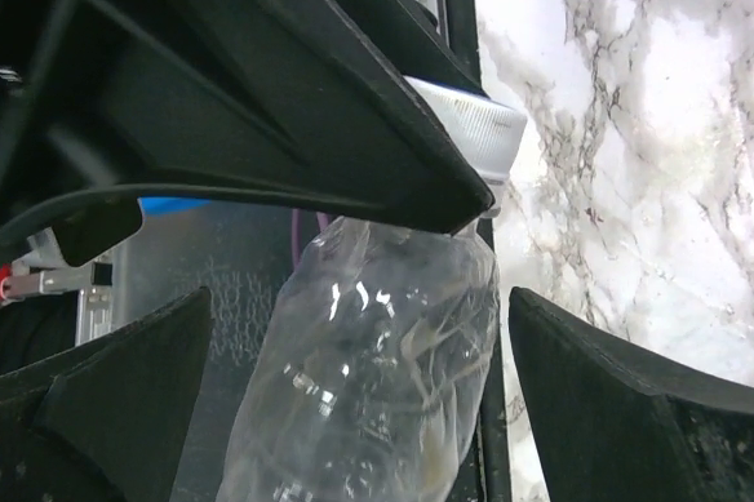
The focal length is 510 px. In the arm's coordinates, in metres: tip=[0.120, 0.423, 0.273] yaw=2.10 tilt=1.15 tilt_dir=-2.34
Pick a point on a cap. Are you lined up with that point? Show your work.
Cap: pixel (484, 127)
Where the gripper would land, going straight down: (562, 318)
Gap right in the picture ≈ 0.052 m, ignoring height (the point only appears left of the landing spot because of the viewpoint)
Gap up in the picture ≈ 0.031 m
Picture right, in the arm's axes = (cos(yaw), sin(yaw)) = (cos(2.10), sin(2.10)) = (-0.505, 0.863)
Picture up, in the arm's axes = (-sin(yaw), cos(yaw)) = (-0.863, -0.505)
Move = gap right × picture right + gap up × picture up = 0.052 × (-0.505, 0.863) + 0.031 × (-0.863, -0.505) = (-0.053, 0.029) m
Target = tip + move = (0.120, 0.423) + (-0.053, 0.029) = (0.067, 0.452) m
Distance to move = √((-0.053)² + 0.029²) = 0.060 m
Lined up (within 0.02 m)? 0.060 ≥ 0.02, so no
